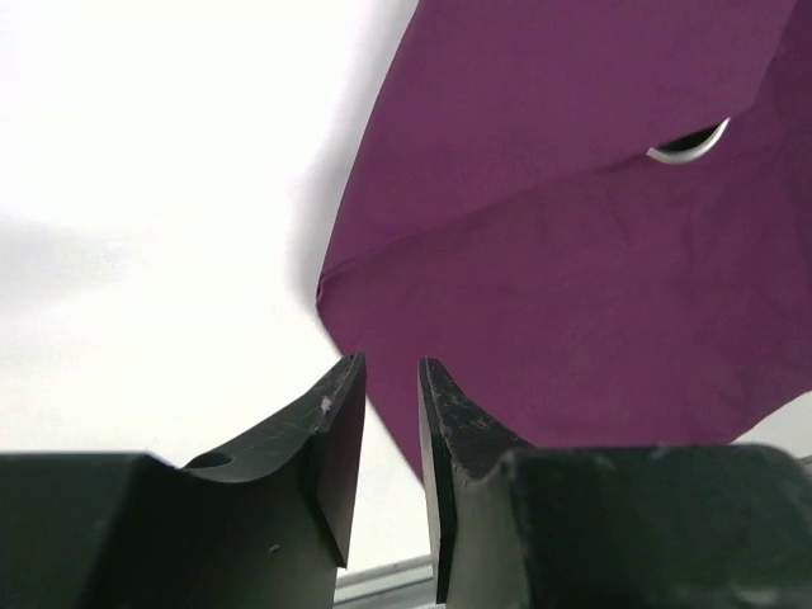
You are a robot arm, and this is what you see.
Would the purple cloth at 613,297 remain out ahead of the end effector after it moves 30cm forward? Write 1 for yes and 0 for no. 0
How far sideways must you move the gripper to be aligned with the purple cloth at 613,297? 13.6cm right
